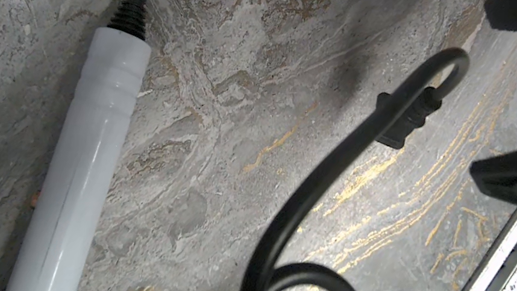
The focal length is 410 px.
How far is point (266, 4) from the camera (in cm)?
26.7
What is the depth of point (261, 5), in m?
0.267
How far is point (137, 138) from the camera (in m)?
0.253
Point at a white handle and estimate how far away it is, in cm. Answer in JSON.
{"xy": [63, 223], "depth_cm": 21.0}
